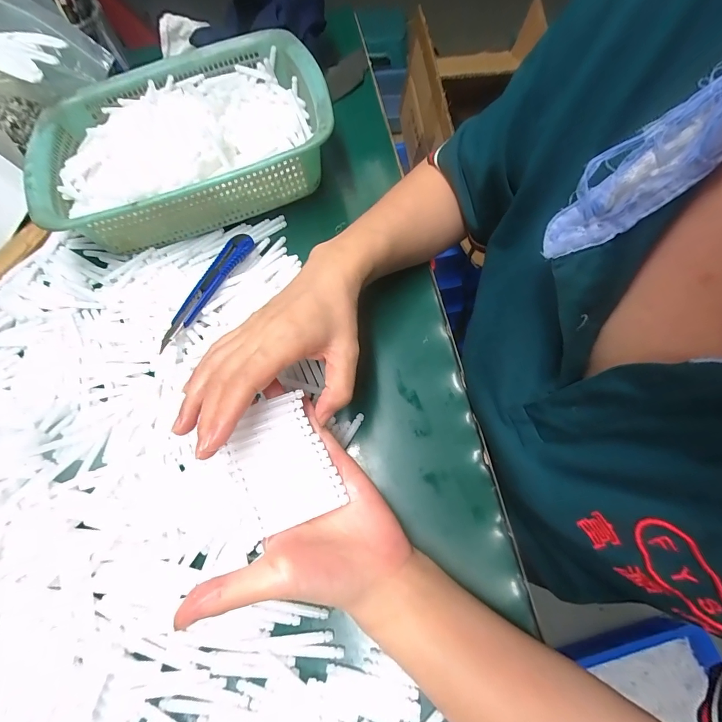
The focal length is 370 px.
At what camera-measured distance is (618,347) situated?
0.190 m

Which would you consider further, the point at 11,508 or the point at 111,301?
the point at 111,301

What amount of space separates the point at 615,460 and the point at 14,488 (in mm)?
430

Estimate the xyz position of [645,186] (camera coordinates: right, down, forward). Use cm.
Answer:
(12.0, -7.3, 15.6)

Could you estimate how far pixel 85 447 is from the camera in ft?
1.038

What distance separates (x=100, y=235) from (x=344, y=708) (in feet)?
1.425

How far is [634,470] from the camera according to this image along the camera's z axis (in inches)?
7.32

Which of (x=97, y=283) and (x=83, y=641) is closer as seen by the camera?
(x=83, y=641)

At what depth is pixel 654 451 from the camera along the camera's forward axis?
177 millimetres

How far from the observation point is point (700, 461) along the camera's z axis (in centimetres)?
16.0

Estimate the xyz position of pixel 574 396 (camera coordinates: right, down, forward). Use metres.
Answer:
(0.116, 0.019, 0.201)

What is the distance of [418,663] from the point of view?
0.654ft

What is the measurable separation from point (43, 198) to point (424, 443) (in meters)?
0.412

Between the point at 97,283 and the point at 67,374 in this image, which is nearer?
the point at 67,374

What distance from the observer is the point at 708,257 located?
15.1 centimetres

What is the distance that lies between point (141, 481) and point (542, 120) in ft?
1.231

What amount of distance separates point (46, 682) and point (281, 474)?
8.01 inches

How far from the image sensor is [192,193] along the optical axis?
0.346 meters

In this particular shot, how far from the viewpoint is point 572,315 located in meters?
0.187

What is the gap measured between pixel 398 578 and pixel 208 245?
35.5 cm

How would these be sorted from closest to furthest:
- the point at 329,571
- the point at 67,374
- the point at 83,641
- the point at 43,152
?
the point at 329,571, the point at 83,641, the point at 67,374, the point at 43,152

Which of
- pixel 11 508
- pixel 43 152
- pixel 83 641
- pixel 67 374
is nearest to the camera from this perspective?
pixel 83 641

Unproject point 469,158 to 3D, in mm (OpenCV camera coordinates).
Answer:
(85, -158, 289)
